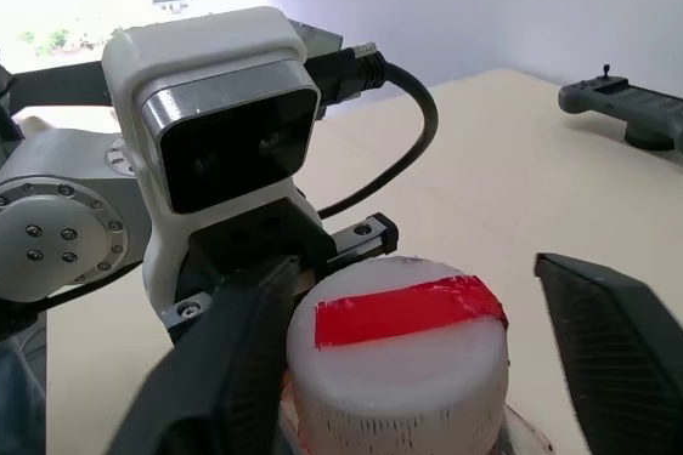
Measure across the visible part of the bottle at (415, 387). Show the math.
True span ≈ 3.9 cm
Edges: (288, 387), (506, 387)
Span in the image = 506 - 288 = 218 px
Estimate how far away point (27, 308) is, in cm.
23.0
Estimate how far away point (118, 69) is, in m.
0.114
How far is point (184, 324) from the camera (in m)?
0.127
